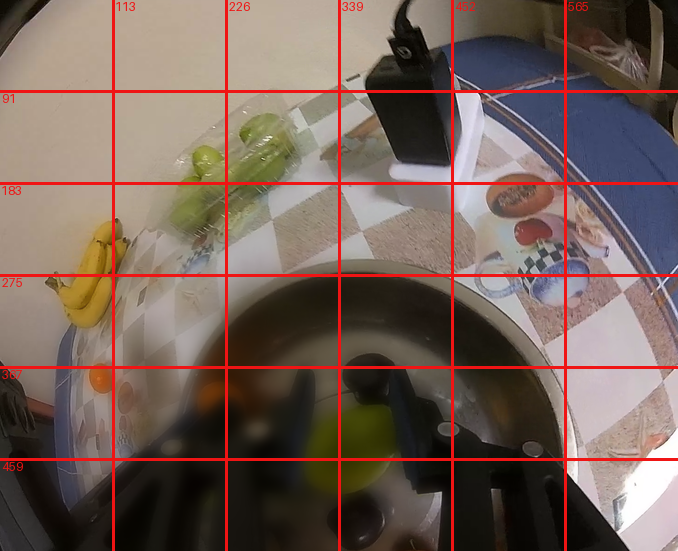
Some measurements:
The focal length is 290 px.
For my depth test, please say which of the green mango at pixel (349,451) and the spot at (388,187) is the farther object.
The spot at (388,187).
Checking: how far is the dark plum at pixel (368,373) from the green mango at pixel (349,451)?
About 1.6 inches.
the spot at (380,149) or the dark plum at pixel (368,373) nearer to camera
The dark plum at pixel (368,373).
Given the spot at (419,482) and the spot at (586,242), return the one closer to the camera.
The spot at (419,482).
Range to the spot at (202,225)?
About 11.3 inches.
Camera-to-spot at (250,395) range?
About 6.7 inches.
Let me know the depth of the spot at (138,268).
About 14.0 inches.
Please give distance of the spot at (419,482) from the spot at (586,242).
About 6.7 inches.
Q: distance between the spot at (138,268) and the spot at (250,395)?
About 12.5 inches.
